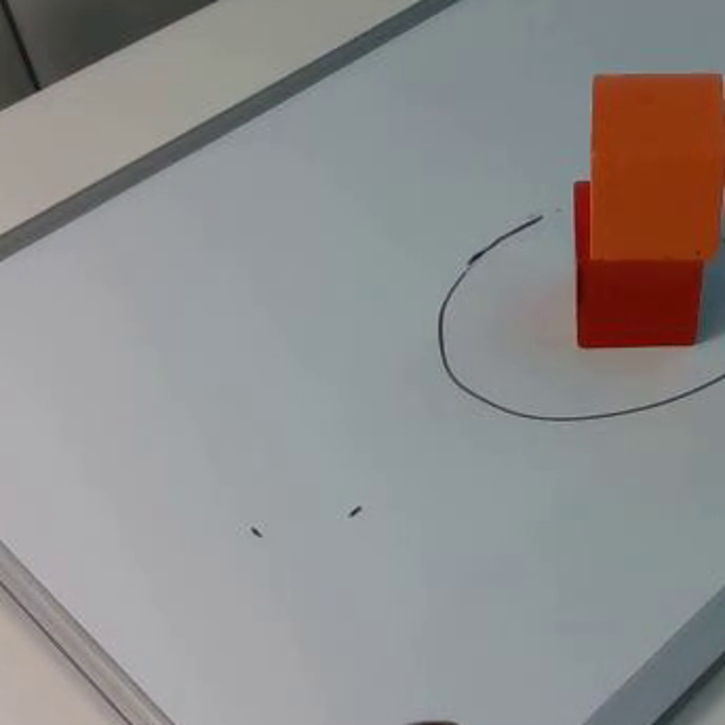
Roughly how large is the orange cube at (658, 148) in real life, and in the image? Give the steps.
True span ≈ 6.7 cm
Edges: (657, 259), (660, 76)
Span in pixels = √((660 − 657)² + (259 − 76)²) = 183 px
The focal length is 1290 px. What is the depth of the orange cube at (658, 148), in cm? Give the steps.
Distance from the camera = focal length × true span ÷ span in pixels = 1290 × 6.7 ÷ 183 = 47.2 cm
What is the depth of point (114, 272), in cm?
59.0
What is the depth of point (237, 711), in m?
0.434
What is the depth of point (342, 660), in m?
0.444
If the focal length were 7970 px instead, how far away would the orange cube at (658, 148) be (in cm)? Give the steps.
Distance from the camera = focal length × true span ÷ span in pixels = 7970 × 6.7 ÷ 183 = 291.8 cm
